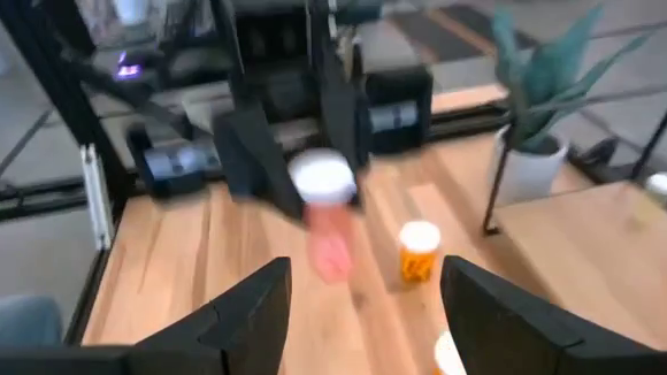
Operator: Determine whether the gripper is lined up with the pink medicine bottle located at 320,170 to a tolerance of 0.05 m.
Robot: Yes
